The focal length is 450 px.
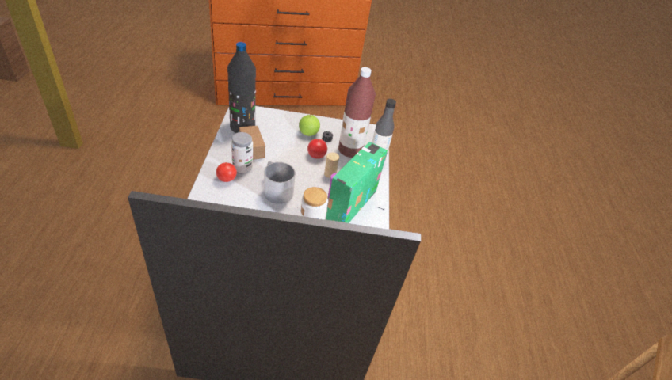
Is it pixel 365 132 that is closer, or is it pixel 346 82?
pixel 365 132

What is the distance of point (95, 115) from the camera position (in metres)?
2.461

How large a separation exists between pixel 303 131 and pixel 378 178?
1.131 feet

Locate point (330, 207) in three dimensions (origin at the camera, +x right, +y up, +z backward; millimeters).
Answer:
(-15, -51, -1283)

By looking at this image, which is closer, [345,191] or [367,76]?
[345,191]

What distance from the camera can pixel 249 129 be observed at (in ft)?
4.917

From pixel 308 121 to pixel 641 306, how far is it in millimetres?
1701

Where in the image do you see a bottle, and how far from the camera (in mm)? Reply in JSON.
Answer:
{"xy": [357, 115], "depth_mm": 1426}

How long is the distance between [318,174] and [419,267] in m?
0.796

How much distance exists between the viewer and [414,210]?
88.86 inches

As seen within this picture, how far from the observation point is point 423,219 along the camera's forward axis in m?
2.223

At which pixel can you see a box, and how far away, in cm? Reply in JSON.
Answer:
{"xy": [356, 184], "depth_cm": 120.4}

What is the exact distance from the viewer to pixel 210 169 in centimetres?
141.7

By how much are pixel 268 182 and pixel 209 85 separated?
1740mm

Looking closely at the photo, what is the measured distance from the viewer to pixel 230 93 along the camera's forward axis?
1465 mm

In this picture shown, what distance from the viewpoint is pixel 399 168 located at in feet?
8.129

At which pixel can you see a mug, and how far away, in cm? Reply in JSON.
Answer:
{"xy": [279, 189], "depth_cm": 130.8}

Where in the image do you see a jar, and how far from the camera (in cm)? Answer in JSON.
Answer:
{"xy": [314, 203], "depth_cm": 122.8}

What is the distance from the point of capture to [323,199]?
1243 mm

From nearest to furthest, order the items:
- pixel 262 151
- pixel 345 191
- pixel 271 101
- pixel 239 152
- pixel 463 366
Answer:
pixel 345 191 → pixel 239 152 → pixel 262 151 → pixel 463 366 → pixel 271 101

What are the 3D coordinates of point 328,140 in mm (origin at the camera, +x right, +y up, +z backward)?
(-26, 174, -1588)
